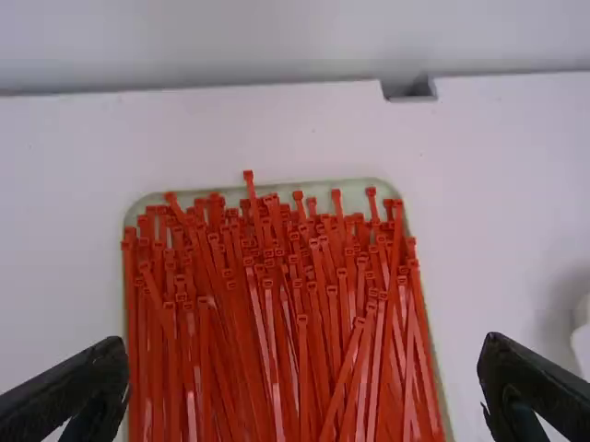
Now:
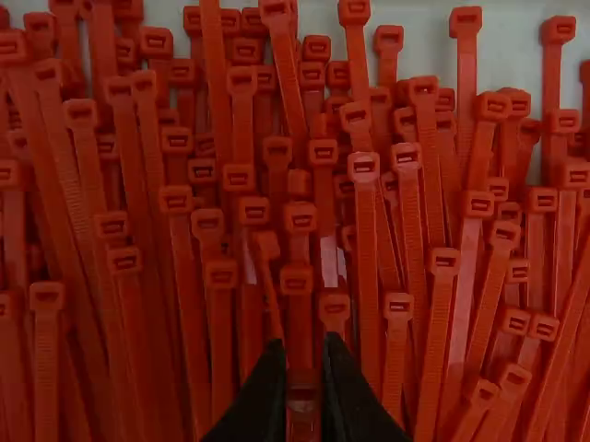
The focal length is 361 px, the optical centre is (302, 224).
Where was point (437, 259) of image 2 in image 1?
[339, 272]
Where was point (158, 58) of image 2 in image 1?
[234, 217]
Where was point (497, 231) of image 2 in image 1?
[358, 261]
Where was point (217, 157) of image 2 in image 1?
[259, 247]
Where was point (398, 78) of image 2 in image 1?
[317, 214]
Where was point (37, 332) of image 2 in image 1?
[202, 315]
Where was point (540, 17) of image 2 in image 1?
[364, 187]
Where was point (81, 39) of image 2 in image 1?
[206, 213]
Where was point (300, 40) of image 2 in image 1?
[281, 205]
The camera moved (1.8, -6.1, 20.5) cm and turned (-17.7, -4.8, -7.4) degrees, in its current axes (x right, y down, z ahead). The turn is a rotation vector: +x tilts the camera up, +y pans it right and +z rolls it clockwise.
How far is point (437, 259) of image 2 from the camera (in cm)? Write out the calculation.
Match in image 1: (339, 272)
Lens distortion: small
Without the rotation = (339, 272) rotated by (17.7, 4.8, 7.4) degrees = (371, 166)
Shift in y = 166 - 259 = -93 px
Pixels from centre = 166 - 224 = -58 px
Depth = (focal length * move down - pixels from centre * move ahead) / shift = (361 * (-6.1) - (-58) * 20.5) / (-93) = (-2202.1 - (-1189)) / (-93) = -1013.1 / (-93) = 10.9 cm
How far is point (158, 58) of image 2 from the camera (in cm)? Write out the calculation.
Match in image 1: (234, 217)
Lens distortion: small
Without the rotation = (234, 217) rotated by (17.7, 4.8, 7.4) degrees = (271, 95)
Shift in x = 271 - 158 = 113 px
Pixels from centre = 271 - 302 = -31 px
Depth = (focal length * move right - pixels from centre * move ahead) / shift = (361 * 1.8 - (-31) * 20.5) / 113 = (649.8 - (-635.5)) / 113 = 1285.3 / 113 = 11.4 cm
